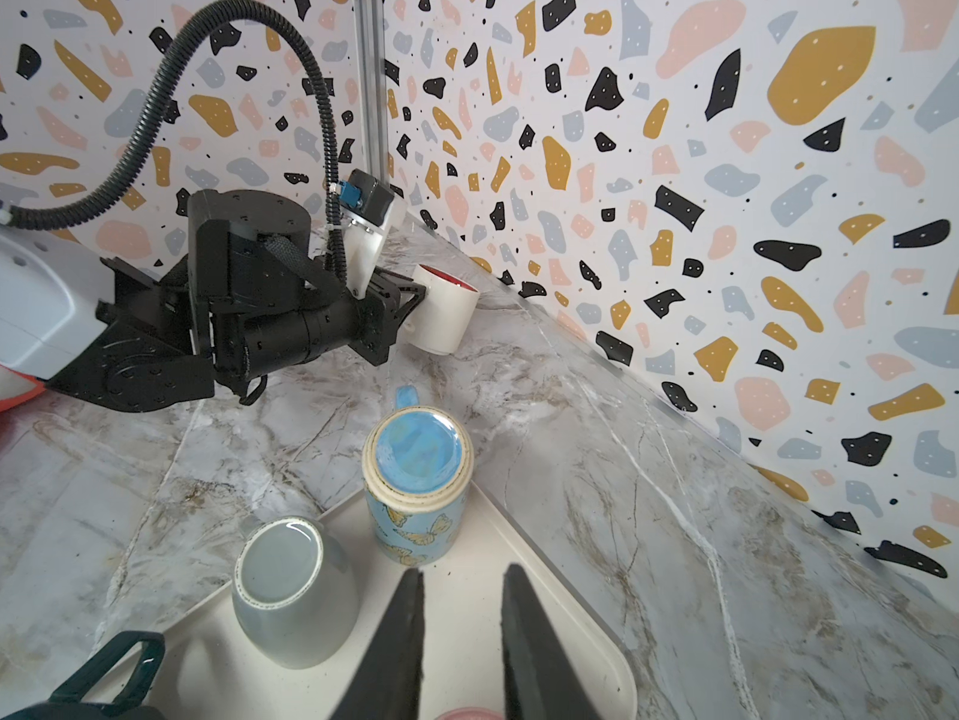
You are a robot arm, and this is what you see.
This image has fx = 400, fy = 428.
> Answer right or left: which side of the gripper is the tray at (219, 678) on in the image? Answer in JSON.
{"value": "left"}
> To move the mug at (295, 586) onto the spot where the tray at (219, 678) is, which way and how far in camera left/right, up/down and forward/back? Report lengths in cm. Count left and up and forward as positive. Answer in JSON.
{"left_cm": 7.5, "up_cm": -8.8, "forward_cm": 4.6}
